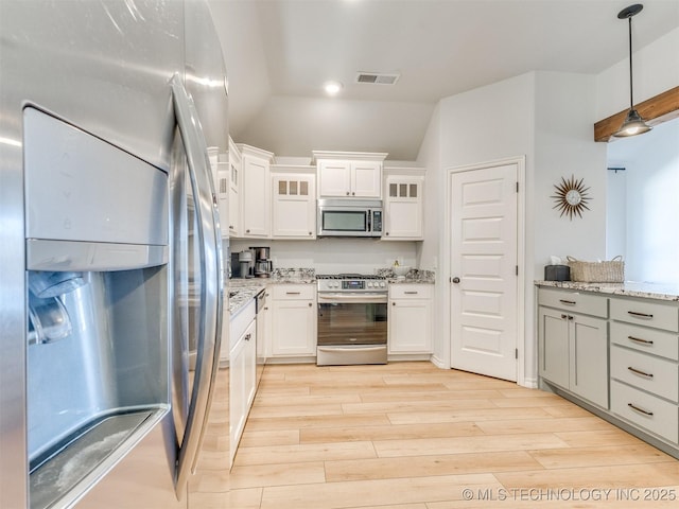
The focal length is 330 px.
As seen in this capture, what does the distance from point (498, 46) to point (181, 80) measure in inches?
115

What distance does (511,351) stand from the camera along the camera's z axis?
9.97 feet

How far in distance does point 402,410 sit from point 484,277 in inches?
60.0

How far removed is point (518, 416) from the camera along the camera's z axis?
94.7 inches

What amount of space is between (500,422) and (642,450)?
0.78 metres

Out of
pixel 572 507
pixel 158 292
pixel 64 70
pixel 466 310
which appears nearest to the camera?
pixel 64 70

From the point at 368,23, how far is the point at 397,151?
1.85m

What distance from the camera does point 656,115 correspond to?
247 cm

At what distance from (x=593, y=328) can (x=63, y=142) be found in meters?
3.00

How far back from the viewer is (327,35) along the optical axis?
256 cm

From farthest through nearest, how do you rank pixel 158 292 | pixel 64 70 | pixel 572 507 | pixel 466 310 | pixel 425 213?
pixel 425 213 > pixel 466 310 > pixel 572 507 > pixel 158 292 > pixel 64 70

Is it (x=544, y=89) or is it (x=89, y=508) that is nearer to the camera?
(x=89, y=508)

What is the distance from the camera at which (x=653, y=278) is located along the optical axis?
434 centimetres

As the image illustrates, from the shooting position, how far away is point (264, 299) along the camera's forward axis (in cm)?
325

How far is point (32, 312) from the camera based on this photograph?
0.38 meters

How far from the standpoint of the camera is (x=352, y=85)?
330cm

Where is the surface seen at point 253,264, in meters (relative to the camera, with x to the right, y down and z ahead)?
(-1.06, 0.12, 3.98)

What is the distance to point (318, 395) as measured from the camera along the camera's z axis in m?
2.76

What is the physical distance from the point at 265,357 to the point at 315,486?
188cm

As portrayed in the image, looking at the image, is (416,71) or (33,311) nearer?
(33,311)

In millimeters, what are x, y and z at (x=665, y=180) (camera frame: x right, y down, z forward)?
(4205, -951, 4199)

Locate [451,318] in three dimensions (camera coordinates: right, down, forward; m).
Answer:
(1.16, 0.67, 3.38)

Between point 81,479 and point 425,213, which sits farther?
point 425,213
